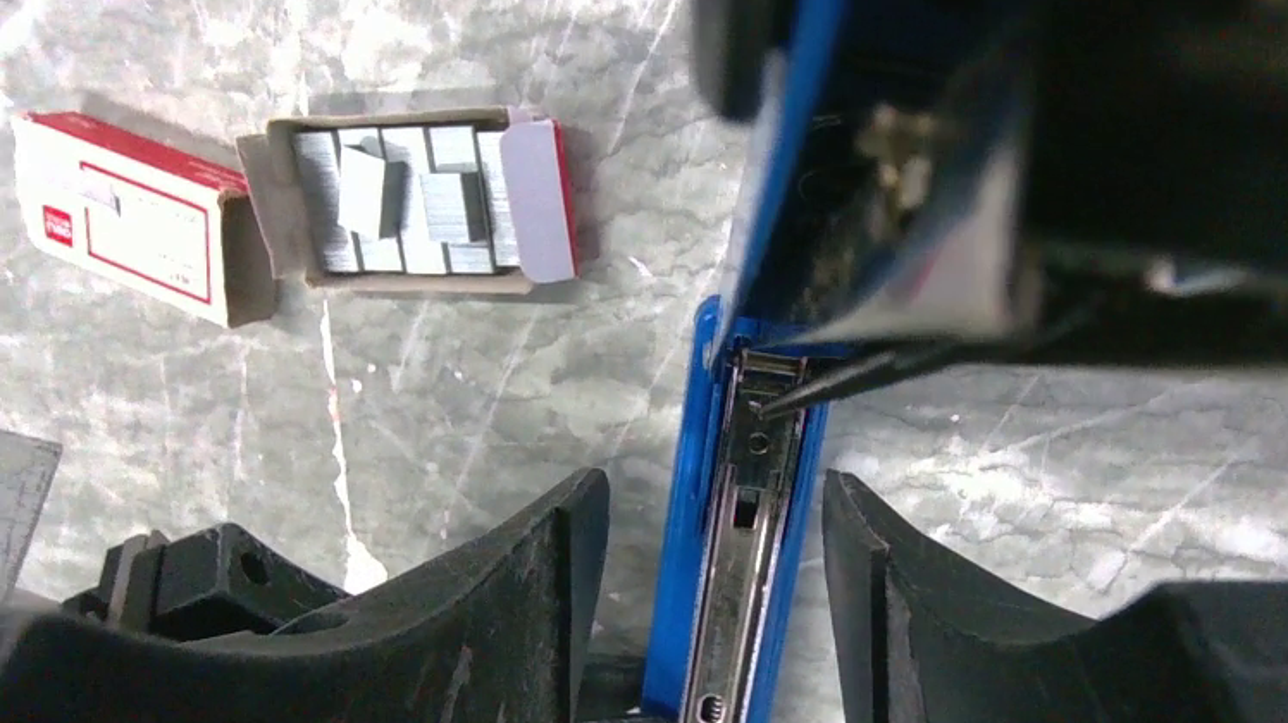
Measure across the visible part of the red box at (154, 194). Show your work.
Real size ≈ 4.1 cm
Opposite edges: (118, 282), (175, 147)
Apparent size = sqrt((175 - 118)^2 + (282 - 147)^2) = 147 px
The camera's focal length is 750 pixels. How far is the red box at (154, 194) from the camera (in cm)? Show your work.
Distance = focal length * real size / apparent size = 750 * 4.1 / 147 = 20.9 cm
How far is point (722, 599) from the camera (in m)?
0.155
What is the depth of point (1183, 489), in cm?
16.0
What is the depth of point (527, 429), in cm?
20.3
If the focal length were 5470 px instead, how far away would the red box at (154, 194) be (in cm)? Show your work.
Distance = focal length * real size / apparent size = 5470 * 4.1 / 147 = 152.6 cm
